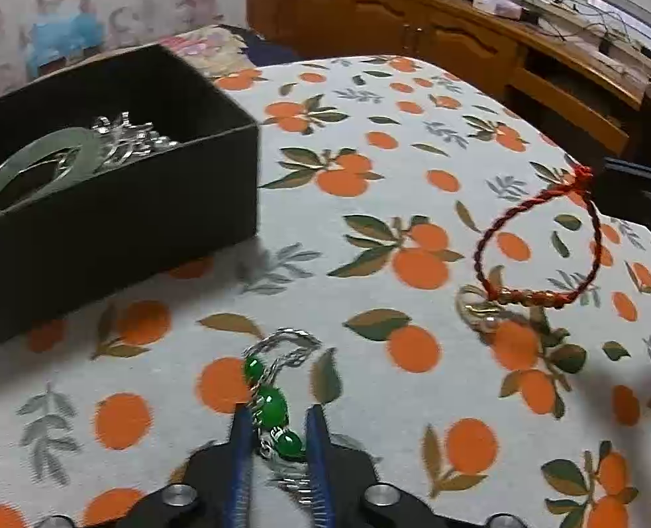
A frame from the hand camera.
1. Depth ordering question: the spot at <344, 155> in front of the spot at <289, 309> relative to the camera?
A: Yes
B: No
B: No
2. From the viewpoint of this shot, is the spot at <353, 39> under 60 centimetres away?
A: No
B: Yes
A: No
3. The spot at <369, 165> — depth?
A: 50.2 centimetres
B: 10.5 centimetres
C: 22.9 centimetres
C: 22.9 centimetres
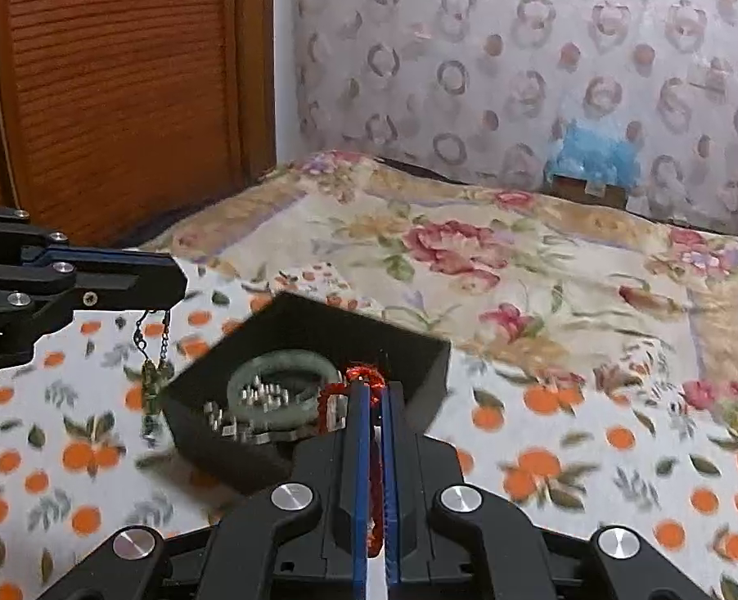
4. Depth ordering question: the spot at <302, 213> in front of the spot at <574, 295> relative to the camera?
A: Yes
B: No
B: No
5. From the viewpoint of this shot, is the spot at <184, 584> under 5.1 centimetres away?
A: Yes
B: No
B: No
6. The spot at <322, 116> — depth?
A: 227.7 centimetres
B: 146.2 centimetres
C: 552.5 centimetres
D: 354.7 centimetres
A: 227.7 centimetres
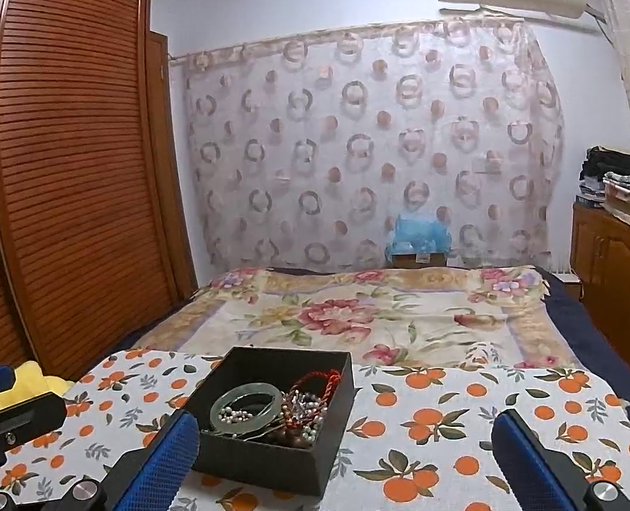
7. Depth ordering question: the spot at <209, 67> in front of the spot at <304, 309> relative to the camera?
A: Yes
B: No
B: No
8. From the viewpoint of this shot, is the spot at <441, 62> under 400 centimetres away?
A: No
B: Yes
B: Yes
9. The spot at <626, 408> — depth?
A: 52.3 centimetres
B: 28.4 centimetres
A: 52.3 centimetres
